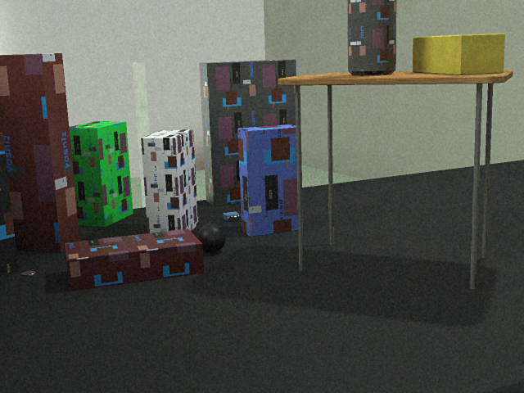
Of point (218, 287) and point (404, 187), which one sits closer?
point (218, 287)

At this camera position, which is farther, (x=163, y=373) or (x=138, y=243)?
(x=138, y=243)

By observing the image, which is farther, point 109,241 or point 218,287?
point 109,241

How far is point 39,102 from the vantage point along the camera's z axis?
1000mm

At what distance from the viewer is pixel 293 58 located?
5900 millimetres

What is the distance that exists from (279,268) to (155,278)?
16.9 centimetres

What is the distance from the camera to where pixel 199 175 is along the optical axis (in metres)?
5.679

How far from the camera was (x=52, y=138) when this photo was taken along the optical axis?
1.016m

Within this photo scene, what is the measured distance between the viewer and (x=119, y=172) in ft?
4.024

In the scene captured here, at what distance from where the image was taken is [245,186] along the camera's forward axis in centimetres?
109.4

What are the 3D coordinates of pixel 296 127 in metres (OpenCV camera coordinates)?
(0.045, -0.089, 0.882)

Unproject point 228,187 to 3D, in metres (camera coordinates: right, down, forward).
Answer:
(-0.064, -0.018, 1.321)

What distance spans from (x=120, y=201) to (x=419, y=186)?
62.3 cm

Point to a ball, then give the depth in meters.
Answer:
(211, 237), 0.998 meters

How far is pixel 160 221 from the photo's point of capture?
109.1 cm

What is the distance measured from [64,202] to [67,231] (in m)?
0.046

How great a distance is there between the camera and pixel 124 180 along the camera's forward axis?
124.7 cm

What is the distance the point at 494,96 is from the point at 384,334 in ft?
12.094
